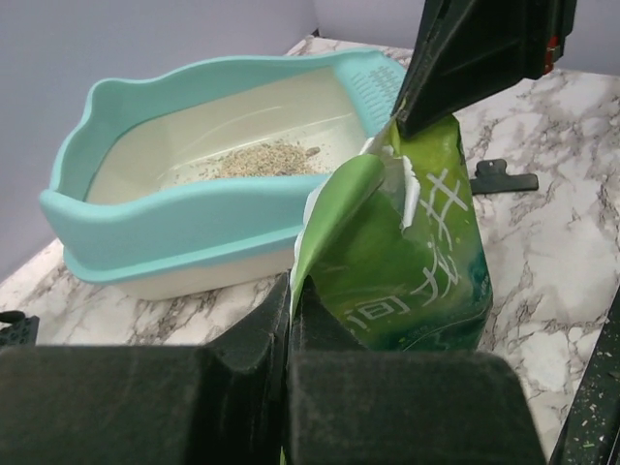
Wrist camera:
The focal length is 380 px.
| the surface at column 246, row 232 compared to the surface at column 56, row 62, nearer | The surface at column 246, row 232. |
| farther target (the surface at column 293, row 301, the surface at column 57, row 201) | The surface at column 57, row 201. |
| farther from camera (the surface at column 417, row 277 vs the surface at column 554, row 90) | The surface at column 554, row 90. |
